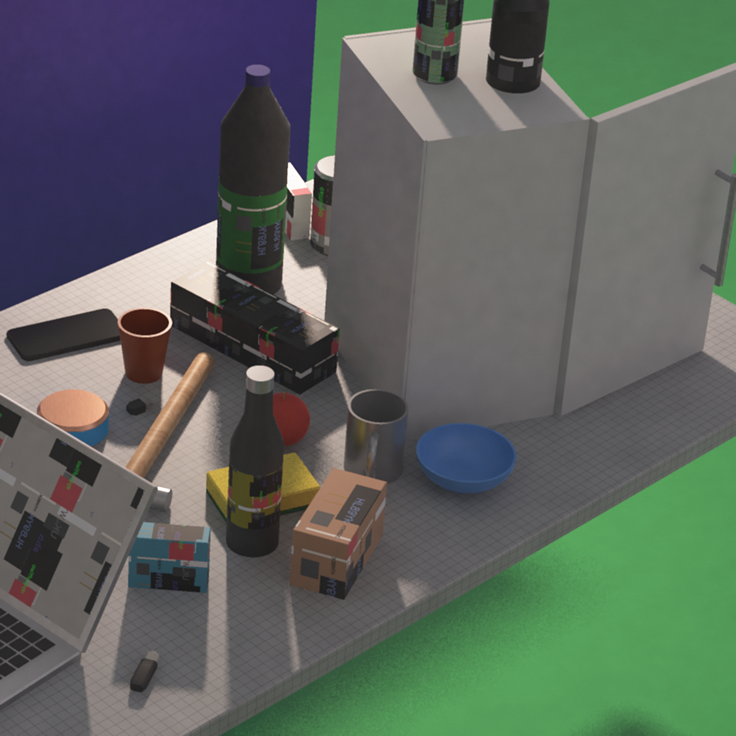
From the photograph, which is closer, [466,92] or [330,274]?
[466,92]

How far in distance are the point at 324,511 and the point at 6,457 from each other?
35.4 cm

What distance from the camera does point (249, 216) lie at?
10.892 feet

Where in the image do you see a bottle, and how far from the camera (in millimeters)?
(253, 185), 3294 millimeters

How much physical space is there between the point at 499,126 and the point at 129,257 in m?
0.69

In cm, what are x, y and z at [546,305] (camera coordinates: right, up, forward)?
(21.3, 7.5, 311.6)

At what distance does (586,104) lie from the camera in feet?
18.61

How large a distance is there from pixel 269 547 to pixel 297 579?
66 millimetres

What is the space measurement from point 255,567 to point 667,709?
51.01 inches

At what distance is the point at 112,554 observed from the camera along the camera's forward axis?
9.095 feet

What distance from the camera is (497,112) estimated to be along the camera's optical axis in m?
2.98

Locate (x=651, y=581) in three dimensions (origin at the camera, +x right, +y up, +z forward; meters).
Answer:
(0.467, -0.351, 4.310)

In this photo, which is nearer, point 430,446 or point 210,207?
point 430,446

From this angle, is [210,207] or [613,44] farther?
[613,44]

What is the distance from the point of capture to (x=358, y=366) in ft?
10.65

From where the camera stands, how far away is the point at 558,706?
403.8cm

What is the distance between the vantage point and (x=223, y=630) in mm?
2840

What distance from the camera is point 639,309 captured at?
3.22 m

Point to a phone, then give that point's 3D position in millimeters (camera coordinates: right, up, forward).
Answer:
[65, 334], at (-380, 42, 3282)
